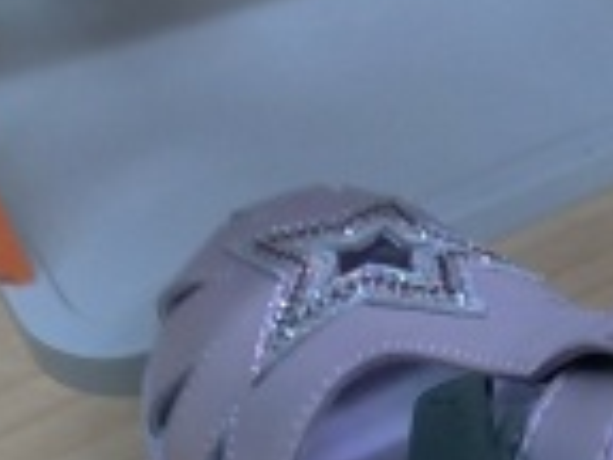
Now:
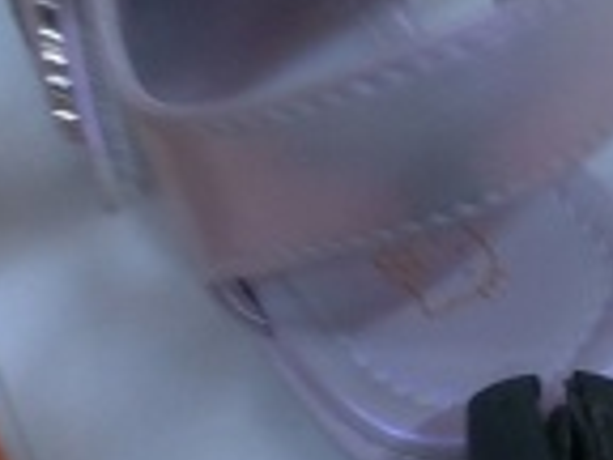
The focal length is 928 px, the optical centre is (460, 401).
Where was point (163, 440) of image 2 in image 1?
[90, 183]
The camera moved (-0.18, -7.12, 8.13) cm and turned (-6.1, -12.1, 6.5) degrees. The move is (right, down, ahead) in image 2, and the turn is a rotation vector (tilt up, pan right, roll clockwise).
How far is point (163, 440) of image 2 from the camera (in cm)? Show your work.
Match in image 1: (90, 183)
Lens distortion: small
Without the rotation = (90, 183) rotated by (6.1, 12.1, -6.5) degrees = (269, 124)
Disparity in y = 124 - 440 = -316 px
Pixels from centre = 124 - 401 = -277 px
Depth = (focal length * move down - pixels from centre * move ahead) / disparity = (928 * (-7.12) - (-277) * 8.13) / (-316) = (-6607.36 - (-2252.01)) / (-316) = -4355.35 / (-316) = 13.8 cm
